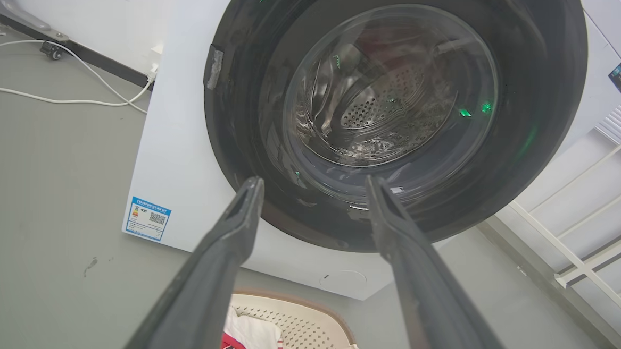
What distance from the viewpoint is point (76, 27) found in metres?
0.880

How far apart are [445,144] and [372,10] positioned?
0.825 feet

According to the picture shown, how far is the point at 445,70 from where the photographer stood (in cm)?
36.2

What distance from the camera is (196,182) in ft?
1.510

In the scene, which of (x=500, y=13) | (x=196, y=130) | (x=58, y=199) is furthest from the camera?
(x=58, y=199)

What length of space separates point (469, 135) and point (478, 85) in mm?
81

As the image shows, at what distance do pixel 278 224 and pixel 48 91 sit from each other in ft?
2.814

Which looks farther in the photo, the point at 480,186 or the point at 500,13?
the point at 480,186

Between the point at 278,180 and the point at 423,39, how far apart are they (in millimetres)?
293

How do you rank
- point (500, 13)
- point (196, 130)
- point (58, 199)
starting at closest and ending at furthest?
point (500, 13), point (196, 130), point (58, 199)

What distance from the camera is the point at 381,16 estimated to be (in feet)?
1.002

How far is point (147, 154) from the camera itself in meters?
0.428

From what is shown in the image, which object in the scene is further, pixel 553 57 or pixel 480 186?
pixel 480 186

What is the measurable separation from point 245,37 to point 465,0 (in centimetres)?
25.3

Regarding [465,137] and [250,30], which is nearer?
[250,30]

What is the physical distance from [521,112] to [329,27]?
11.27 inches

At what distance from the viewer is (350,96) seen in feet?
1.345

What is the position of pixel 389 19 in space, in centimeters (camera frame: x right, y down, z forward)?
(9.9, -19.4, 31.5)

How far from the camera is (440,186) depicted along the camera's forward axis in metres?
0.441

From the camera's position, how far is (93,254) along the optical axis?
1.721 ft

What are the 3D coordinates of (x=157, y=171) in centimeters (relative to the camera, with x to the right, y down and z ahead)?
(-25.9, -0.6, 44.8)

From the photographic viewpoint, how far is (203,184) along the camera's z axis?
1.514 ft

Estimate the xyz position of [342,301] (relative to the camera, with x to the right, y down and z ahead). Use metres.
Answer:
(0.089, 0.354, 0.731)
